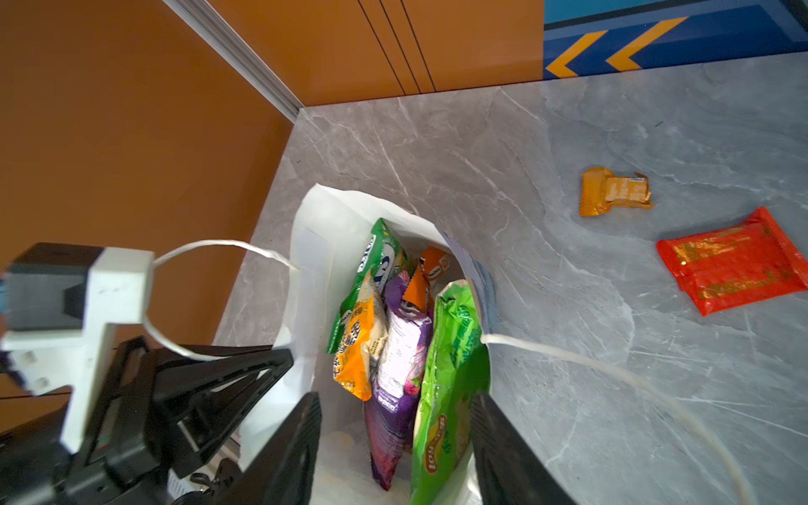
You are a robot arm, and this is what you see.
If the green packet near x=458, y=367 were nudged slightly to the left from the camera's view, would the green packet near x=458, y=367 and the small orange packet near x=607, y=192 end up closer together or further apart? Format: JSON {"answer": "further apart"}
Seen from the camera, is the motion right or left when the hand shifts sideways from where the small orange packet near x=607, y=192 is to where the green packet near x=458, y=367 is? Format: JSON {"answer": "left"}
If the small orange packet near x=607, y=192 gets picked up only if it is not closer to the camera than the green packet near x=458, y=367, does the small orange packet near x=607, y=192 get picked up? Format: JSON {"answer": "yes"}
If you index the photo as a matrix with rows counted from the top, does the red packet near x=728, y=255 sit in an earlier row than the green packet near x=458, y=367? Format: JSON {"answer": "yes"}
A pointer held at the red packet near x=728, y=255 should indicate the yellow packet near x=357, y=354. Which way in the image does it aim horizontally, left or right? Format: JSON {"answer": "left"}
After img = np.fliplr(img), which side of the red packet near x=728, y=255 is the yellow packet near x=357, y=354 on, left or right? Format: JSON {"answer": "right"}
